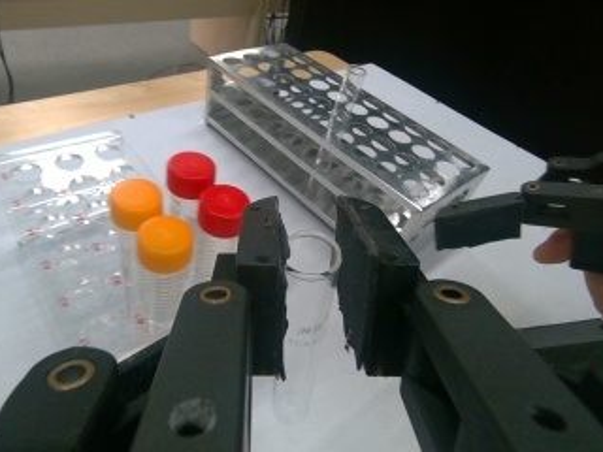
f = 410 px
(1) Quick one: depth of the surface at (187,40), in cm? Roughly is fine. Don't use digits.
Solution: two hundred twenty-six centimetres
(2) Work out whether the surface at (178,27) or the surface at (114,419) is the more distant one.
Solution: the surface at (178,27)
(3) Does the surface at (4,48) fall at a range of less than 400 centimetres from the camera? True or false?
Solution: true
